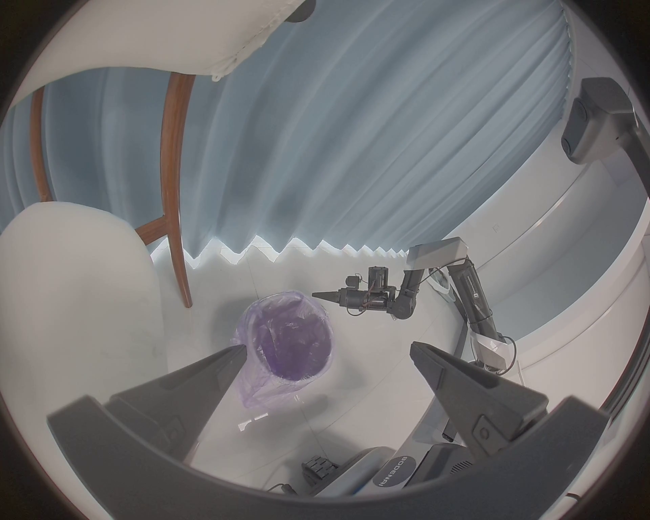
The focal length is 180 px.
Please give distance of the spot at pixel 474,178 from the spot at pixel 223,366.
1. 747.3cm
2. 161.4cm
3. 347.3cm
2

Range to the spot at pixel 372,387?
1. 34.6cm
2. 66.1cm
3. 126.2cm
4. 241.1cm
2

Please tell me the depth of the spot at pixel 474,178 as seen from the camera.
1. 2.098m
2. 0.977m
2

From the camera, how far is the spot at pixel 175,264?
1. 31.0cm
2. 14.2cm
1

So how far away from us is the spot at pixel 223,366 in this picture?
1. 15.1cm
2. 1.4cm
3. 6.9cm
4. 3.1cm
3

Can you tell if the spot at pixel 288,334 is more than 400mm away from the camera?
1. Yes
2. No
1

